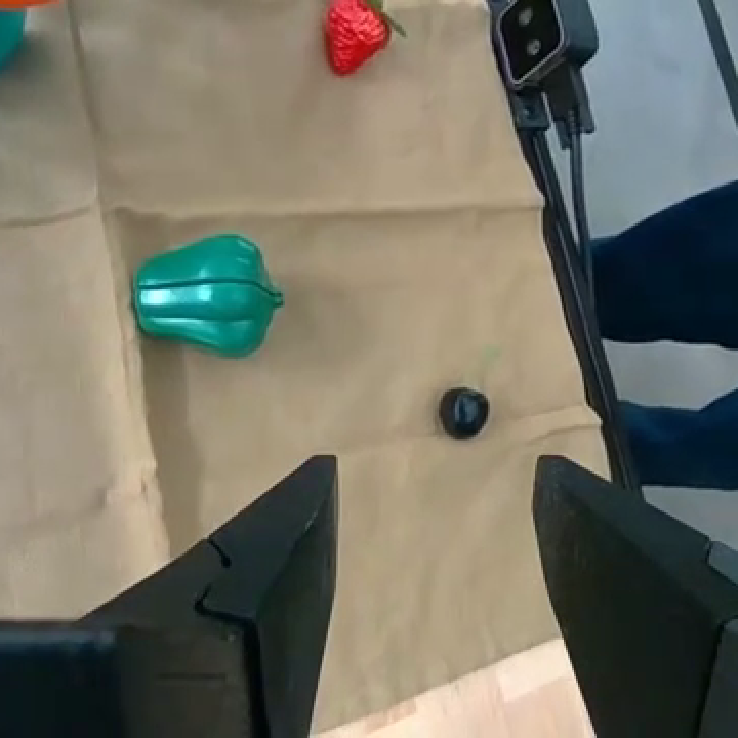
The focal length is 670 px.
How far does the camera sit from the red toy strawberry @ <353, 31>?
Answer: about 32.7 centimetres
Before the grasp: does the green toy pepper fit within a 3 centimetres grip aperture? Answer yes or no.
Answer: no
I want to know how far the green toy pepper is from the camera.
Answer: about 26.1 centimetres
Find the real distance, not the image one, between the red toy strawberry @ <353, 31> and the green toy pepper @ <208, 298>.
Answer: about 16.3 centimetres
